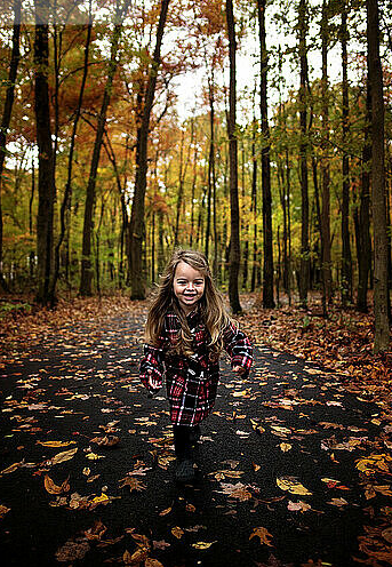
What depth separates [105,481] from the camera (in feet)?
8.87

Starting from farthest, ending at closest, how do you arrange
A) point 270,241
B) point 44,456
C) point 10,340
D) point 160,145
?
point 160,145 > point 270,241 > point 10,340 > point 44,456

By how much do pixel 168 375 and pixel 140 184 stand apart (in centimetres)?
1411

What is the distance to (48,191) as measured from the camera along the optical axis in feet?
41.3

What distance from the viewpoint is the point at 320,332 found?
8537 mm

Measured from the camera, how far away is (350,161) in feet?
38.4

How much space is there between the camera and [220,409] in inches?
168

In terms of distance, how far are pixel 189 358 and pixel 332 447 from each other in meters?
1.67

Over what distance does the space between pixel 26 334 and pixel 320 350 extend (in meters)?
6.75

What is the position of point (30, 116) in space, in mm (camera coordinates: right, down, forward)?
(-6998, -7078, 15319)

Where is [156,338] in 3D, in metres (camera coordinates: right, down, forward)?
(-0.31, 0.44, 2.84)

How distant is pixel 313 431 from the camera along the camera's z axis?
3.61 m

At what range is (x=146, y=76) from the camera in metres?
15.6

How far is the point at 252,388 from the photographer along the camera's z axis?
5.12 meters

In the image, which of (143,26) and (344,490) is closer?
(344,490)

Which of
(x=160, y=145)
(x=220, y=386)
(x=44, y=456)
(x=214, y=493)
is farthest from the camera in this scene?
(x=160, y=145)

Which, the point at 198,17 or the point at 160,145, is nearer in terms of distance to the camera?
the point at 198,17

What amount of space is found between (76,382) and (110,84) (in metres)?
12.8

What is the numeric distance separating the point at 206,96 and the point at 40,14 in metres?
12.1

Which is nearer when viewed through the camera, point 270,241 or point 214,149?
point 270,241

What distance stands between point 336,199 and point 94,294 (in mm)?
16029

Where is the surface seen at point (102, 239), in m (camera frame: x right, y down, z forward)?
(-7.12, -3.35, 27.49)

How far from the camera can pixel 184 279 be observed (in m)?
2.79
